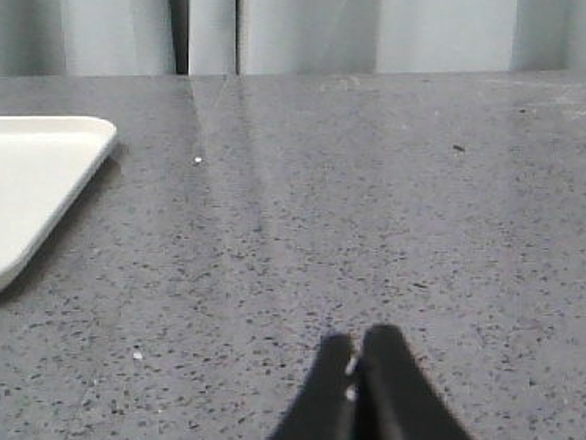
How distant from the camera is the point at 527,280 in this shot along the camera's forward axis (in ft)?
1.08

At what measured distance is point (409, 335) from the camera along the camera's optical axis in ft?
0.97

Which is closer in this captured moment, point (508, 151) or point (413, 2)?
point (508, 151)

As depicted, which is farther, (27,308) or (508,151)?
(508,151)

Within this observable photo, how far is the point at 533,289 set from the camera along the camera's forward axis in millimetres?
320

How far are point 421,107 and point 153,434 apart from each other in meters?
0.37

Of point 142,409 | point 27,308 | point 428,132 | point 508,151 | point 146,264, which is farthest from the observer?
point 428,132

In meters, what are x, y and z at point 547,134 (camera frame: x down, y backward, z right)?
(-0.056, -0.499, 0.168)

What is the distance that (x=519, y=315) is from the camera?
303 mm

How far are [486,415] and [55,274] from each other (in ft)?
0.64

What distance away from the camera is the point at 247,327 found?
0.30m

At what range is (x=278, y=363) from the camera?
0.28 meters

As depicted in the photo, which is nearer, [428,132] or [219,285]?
[219,285]

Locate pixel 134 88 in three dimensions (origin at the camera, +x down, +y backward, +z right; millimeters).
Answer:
(-104, -621, -125)

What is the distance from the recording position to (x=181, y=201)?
415mm

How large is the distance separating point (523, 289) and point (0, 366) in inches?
8.00

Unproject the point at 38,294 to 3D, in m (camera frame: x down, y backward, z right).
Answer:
(0.030, -0.333, -0.104)

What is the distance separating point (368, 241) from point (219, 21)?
339mm

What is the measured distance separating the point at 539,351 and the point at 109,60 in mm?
490

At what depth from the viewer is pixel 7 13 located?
25.97 inches

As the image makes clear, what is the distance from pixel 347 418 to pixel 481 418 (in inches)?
6.94

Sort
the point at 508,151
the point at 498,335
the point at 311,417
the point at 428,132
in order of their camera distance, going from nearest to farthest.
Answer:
the point at 311,417, the point at 498,335, the point at 508,151, the point at 428,132

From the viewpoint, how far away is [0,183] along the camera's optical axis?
0.44 metres
